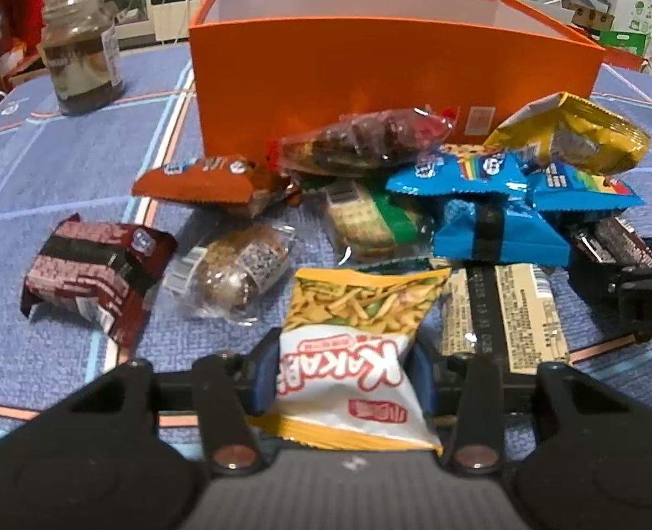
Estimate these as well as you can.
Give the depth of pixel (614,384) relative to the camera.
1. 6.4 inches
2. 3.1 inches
1. 6.4 inches
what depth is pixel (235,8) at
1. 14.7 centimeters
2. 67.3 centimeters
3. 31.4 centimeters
3. 31.4 centimeters
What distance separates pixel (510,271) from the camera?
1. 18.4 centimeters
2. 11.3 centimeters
1. 18.4 centimeters
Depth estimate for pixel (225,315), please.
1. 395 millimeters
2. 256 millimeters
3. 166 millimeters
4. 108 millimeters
3. 166 millimeters
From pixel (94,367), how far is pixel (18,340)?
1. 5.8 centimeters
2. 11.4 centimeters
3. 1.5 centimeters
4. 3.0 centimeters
1. 5.8 centimeters
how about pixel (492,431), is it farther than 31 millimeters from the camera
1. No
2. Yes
2. Yes
